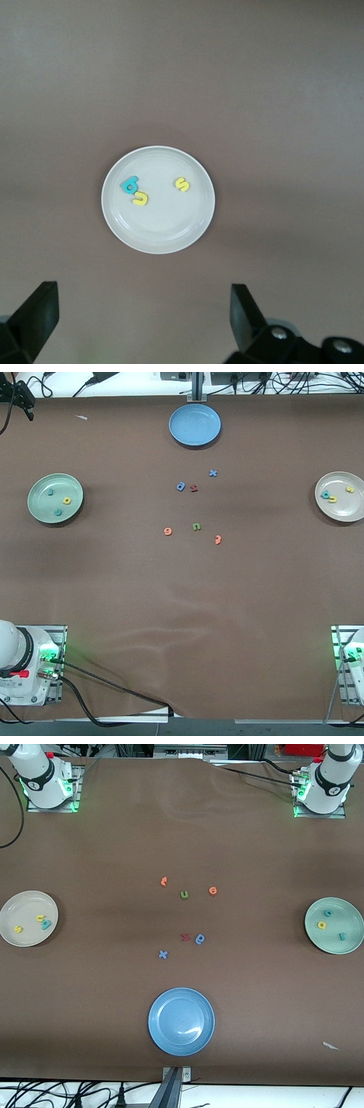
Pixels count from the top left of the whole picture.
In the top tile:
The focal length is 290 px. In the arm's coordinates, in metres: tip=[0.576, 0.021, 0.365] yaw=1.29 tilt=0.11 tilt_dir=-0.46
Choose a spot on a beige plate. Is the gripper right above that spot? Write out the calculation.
Beige plate: pixel (172, 227)
Going straight down, the gripper lands at: (162, 171)
Offset right in the picture ≈ 0.016 m
Offset up in the picture ≈ -0.108 m
Picture right, in the arm's axes = (cos(yaw), sin(yaw)) = (cos(1.29), sin(1.29)) = (0.277, 0.961)
Picture up, in the arm's axes = (-sin(yaw), cos(yaw)) = (-0.961, 0.277)
Move = offset right · picture right + offset up · picture up = 0.016 · (0.277, 0.961) + (-0.108) · (-0.961, 0.277) = (0.108, -0.015) m
Target = tip + move = (0.576, 0.021) + (0.108, -0.015) = (0.684, 0.006) m
Length of the move = √(0.108² + (-0.015)²) = 0.109 m
Lined up (within 0.02 m)? 0.109 ≥ 0.02, so no
